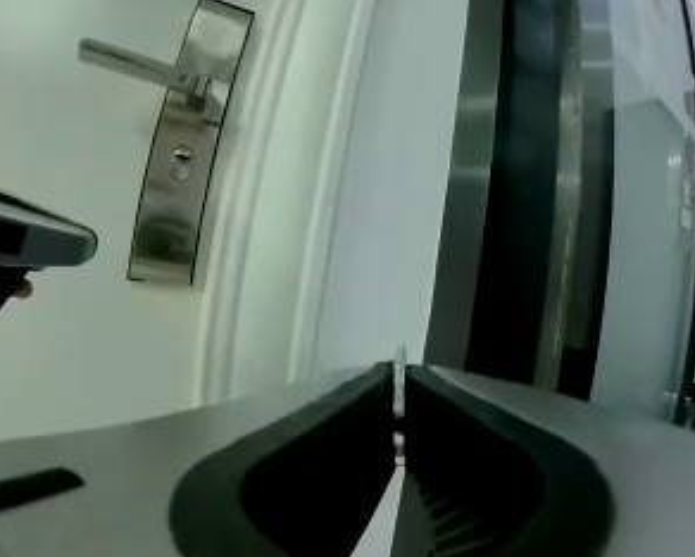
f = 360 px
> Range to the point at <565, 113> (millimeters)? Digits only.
365
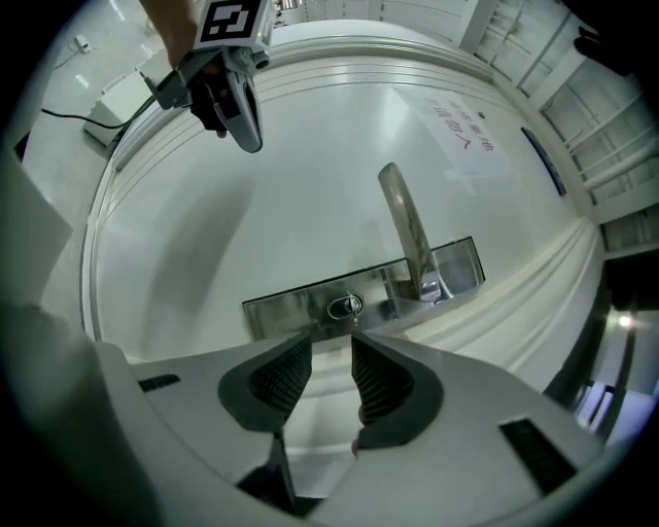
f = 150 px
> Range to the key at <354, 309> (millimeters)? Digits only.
167
